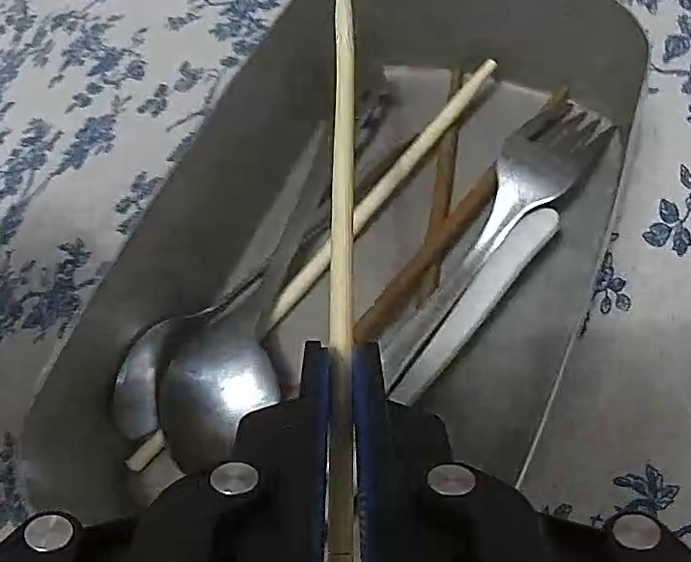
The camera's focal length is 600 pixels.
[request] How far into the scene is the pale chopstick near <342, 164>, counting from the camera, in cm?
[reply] 14.8 cm
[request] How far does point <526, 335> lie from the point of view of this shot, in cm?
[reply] 17.5 cm
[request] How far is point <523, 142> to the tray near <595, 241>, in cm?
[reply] 4.1 cm
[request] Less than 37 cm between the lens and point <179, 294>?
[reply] yes
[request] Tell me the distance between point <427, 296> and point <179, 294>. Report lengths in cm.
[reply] 8.0 cm
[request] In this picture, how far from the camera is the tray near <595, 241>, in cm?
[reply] 18.1 cm
